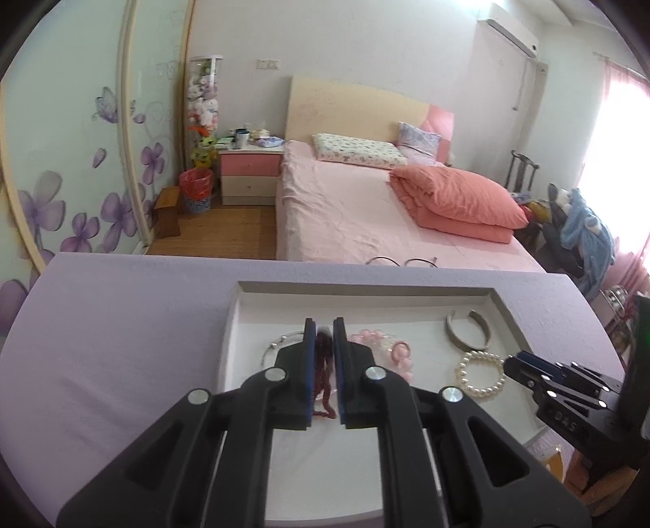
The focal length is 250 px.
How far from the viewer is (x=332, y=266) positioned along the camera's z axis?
0.320 m

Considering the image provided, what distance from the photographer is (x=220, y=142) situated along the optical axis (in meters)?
1.588

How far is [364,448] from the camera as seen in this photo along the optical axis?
0.156m

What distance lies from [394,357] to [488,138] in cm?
286.6

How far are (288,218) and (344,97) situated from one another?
1299 millimetres

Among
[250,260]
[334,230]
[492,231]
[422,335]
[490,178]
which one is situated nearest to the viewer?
[422,335]

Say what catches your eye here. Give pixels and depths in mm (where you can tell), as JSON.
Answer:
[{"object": "floral sliding wardrobe door", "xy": [61, 163]}, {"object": "nightstand", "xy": [250, 175], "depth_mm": 1683}, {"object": "pink bed", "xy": [345, 211], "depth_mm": 1081}, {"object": "dark red bead string", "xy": [324, 366]}]

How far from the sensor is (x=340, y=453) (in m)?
0.152

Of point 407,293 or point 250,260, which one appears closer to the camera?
point 407,293

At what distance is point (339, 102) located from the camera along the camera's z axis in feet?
5.436

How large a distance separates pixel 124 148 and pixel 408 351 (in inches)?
59.12

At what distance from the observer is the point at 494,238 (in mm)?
1110

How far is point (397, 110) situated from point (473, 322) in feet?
6.713

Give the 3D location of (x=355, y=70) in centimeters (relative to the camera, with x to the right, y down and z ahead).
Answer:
(24.7, -156.0, 154.1)

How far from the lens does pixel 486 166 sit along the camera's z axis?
2227 mm

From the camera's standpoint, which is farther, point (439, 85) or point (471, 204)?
point (439, 85)

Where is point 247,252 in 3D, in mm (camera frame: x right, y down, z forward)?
(-453, -73, 1426)

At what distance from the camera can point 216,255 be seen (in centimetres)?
136.8
